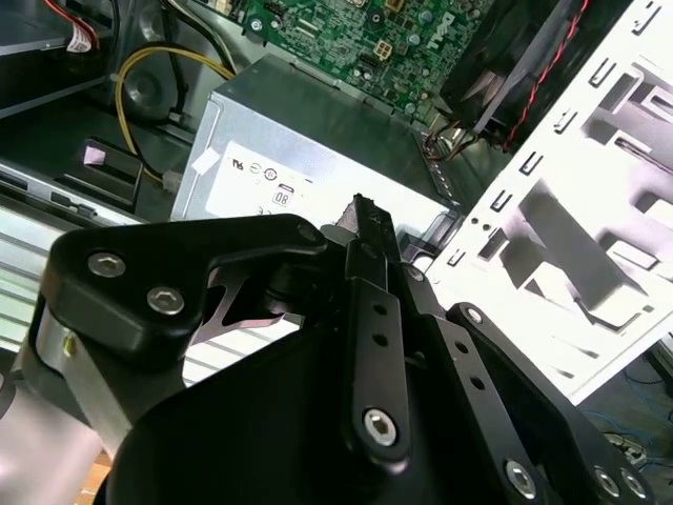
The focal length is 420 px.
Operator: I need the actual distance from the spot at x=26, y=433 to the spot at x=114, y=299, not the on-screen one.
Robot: 0.429 meters.
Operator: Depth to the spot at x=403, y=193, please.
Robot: 0.217 meters.
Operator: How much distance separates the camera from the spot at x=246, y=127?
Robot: 0.202 meters.
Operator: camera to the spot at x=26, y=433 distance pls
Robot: 0.380 meters.
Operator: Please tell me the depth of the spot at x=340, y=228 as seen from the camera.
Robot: 0.138 meters.
